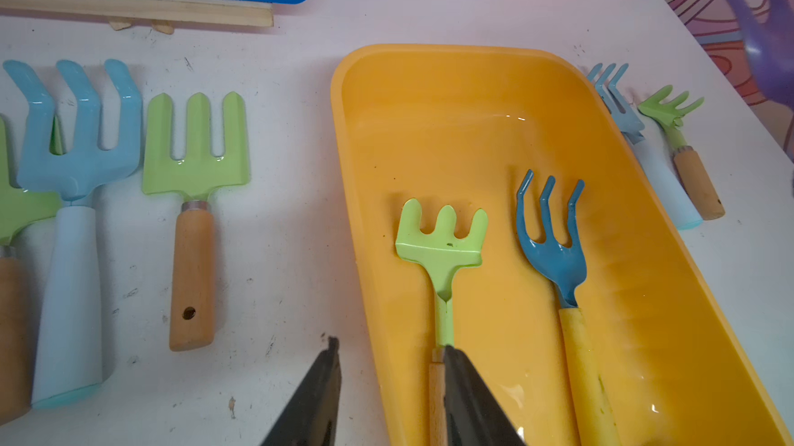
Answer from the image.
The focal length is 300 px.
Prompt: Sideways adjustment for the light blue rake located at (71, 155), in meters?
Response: 0.219 m left, more or less.

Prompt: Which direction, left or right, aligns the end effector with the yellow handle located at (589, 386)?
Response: Pretty sure it's right.

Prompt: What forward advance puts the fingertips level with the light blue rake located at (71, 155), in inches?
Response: 5.4 in more.

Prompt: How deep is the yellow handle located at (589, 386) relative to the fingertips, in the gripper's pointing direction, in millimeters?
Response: The yellow handle located at (589, 386) is 78 mm ahead.

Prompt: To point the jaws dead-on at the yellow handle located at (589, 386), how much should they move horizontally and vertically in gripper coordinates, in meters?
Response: To line the gripper up with the yellow handle located at (589, 386) in its own frame, it should move 0.148 m right and 0.131 m down.

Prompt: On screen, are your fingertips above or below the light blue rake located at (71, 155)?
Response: The fingertips appear below the light blue rake located at (71, 155) in the image.

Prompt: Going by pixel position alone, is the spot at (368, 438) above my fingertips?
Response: No.

